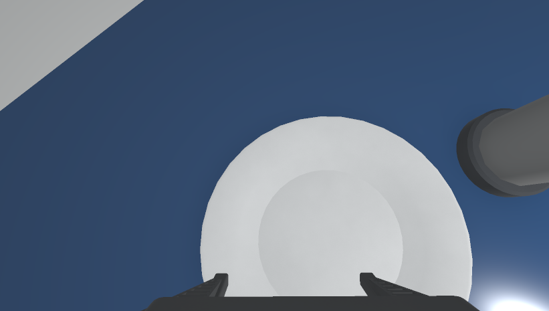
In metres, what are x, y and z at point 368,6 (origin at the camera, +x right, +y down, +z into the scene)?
(0.116, -0.183, 0.330)

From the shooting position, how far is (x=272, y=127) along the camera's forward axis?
0.295 metres

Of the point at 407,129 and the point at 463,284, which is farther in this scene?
the point at 407,129

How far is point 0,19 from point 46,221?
1399 mm

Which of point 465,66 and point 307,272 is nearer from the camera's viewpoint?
point 307,272

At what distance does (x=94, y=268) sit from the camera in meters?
0.263

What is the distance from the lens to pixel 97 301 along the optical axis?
25.6cm

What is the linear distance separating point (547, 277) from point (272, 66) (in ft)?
1.137

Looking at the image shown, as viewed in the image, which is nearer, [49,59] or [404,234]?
[404,234]

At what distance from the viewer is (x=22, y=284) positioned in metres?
0.260

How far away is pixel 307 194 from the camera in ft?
0.899

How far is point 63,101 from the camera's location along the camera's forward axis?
0.305 metres

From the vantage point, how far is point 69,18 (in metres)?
1.109

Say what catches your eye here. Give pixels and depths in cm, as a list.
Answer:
- plate (334, 215): 26.9 cm

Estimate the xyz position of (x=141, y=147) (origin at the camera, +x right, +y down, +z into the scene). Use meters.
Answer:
(-0.146, -0.009, 0.292)

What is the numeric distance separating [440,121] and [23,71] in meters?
1.436

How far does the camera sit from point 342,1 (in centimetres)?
33.3

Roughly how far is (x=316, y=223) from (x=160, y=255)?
159 millimetres
